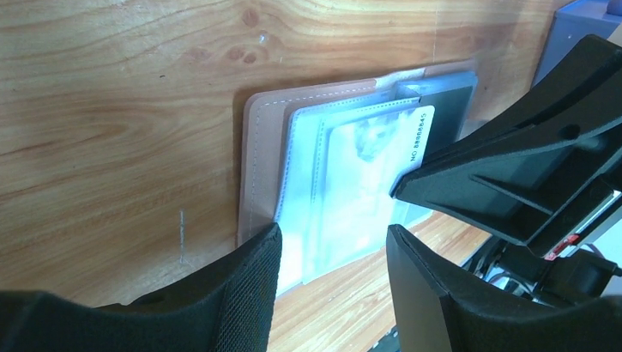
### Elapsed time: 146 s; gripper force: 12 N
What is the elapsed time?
146 s

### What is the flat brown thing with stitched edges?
It looks like an open wallet or card holder.

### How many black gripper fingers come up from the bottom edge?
Two black gripper fingers come up from the bottom edge.

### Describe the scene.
An open wallet or card holder with clear plastic sleeves lies on a wooden surface, with a pale card in view. Black gripper fingers reach in from the bottom and the right, and some cables and a blue object show at the right edge.

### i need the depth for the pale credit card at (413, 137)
Around 6.6 inches.

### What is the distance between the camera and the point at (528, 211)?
Around 7.4 inches.

